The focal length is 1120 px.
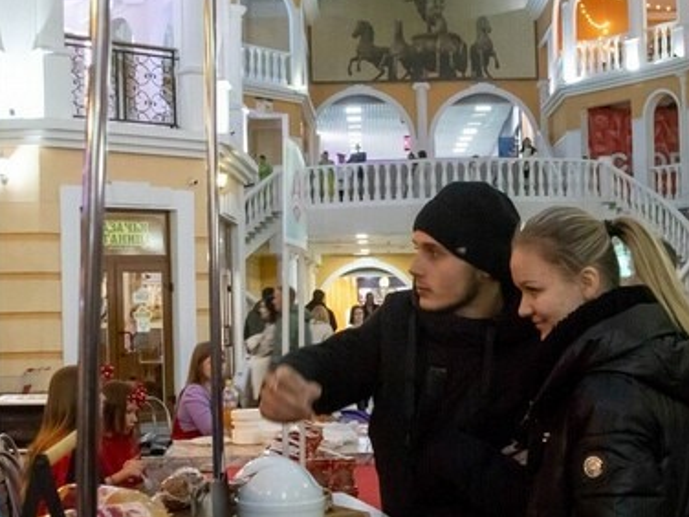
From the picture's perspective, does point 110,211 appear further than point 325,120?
No

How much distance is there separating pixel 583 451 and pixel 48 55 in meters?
10.8

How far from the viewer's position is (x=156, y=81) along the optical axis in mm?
13543

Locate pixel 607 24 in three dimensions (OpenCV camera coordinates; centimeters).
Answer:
(665, -589, 2888)

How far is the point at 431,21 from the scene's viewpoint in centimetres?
3228

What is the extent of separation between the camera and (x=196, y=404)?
5.75 meters

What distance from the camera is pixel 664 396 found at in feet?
6.79

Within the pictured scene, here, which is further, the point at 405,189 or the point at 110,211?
the point at 405,189

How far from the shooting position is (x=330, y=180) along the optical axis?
2135 cm

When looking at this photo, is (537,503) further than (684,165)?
No

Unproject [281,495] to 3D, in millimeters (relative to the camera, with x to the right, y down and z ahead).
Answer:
(-127, 476, 2207)

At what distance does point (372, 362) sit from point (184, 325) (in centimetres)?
1084

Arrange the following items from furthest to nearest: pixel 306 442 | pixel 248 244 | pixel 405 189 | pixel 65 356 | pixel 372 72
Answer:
pixel 372 72, pixel 405 189, pixel 248 244, pixel 65 356, pixel 306 442

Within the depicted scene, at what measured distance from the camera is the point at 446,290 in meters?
2.61

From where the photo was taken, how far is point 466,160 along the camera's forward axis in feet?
69.2

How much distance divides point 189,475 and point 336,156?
26.9 metres

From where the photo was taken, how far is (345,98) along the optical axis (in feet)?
105

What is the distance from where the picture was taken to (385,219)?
2120 centimetres

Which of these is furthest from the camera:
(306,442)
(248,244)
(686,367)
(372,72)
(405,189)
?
(372,72)

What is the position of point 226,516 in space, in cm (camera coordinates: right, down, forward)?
(-24, 52, 220)

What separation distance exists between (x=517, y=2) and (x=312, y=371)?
3159 cm

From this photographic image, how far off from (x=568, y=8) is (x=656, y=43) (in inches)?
139

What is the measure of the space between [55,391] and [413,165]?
17590mm
